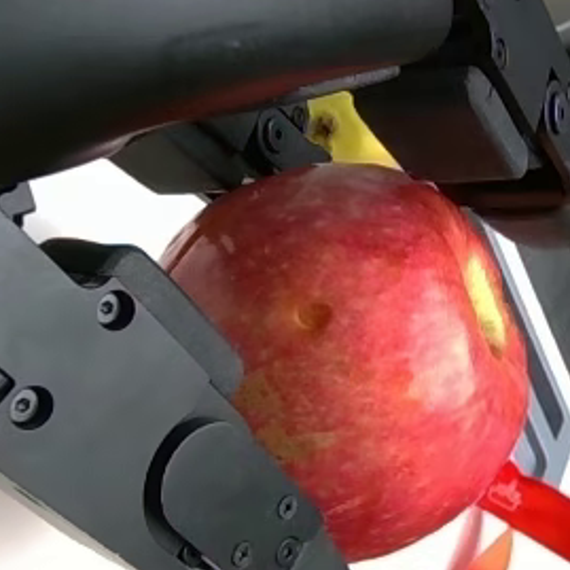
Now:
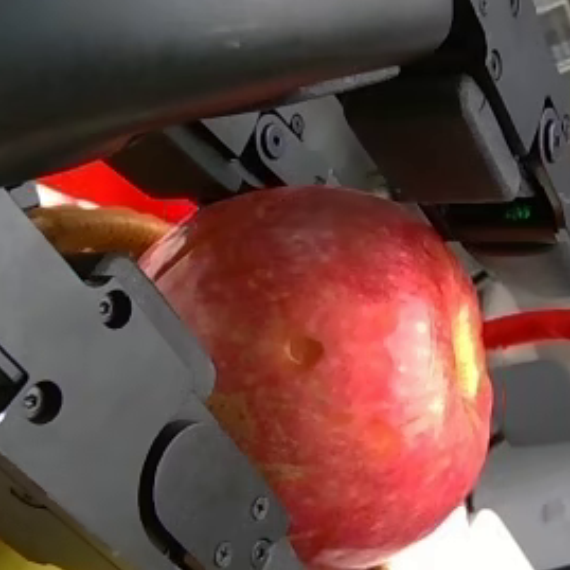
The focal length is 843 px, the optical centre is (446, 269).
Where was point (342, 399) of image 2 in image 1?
moved
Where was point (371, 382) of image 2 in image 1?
moved
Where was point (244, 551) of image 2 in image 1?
on the gripper
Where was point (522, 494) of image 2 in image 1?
out of view
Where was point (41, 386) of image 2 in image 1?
on the gripper
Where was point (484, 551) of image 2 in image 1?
out of view
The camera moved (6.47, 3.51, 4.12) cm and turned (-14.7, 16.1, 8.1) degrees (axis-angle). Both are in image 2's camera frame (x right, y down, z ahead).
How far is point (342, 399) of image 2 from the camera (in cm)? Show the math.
Match in image 1: it moved, so can't triangulate
Depth ≈ 13.3 cm
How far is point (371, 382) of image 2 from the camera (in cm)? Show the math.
Match in image 1: it moved, so can't triangulate
Depth ≈ 13.4 cm
